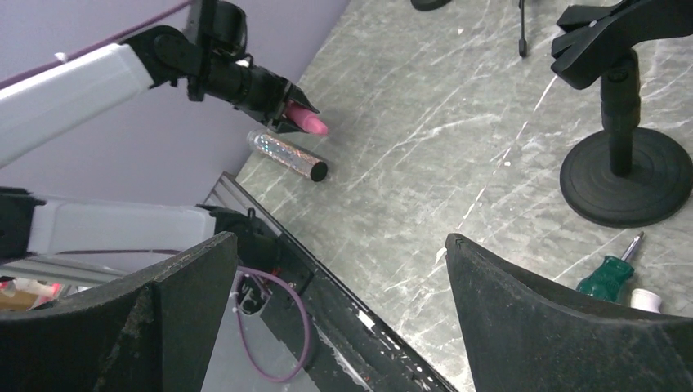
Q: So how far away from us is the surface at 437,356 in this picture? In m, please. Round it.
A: 0.41 meters
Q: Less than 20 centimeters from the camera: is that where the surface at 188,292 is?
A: yep
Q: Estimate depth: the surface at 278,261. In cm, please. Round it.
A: 59 centimeters
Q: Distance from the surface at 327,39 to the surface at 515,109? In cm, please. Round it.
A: 48 centimeters
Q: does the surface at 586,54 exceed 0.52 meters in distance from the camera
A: nope
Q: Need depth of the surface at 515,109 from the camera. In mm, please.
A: 464 millimeters
